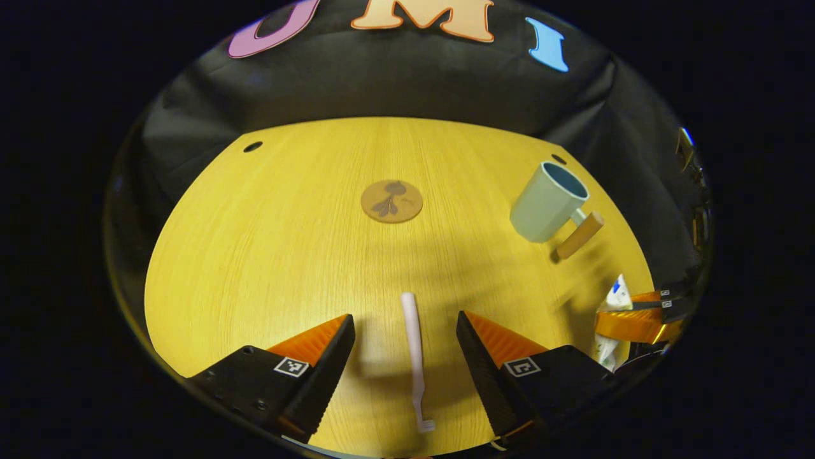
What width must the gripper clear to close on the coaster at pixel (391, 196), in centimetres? Best guess: 7.8cm.
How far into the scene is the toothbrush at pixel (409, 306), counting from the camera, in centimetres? Its depth is about 16.5cm.
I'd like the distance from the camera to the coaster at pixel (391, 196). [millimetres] Looks like 261mm.
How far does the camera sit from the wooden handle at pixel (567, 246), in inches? I'd estimate 7.2in.
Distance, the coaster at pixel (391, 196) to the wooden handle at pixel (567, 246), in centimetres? My estimate is 23.2cm.
